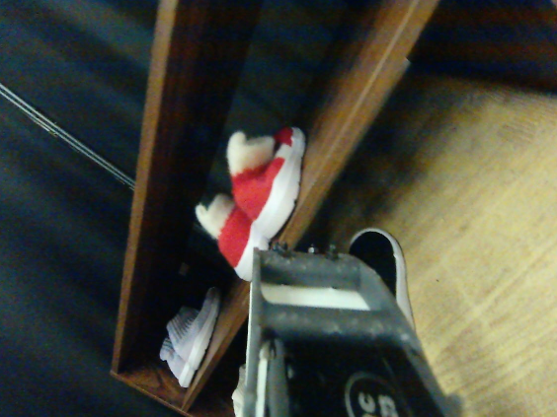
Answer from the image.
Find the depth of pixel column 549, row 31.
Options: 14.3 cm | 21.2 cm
14.3 cm
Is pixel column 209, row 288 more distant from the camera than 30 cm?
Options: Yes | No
Yes
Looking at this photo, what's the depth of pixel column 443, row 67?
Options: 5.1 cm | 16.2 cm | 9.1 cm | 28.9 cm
28.9 cm
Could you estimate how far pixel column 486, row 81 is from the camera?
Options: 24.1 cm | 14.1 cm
24.1 cm
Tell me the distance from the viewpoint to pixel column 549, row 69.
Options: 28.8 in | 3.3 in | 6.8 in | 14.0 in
6.8 in
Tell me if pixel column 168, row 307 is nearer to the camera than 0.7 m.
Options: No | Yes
Yes
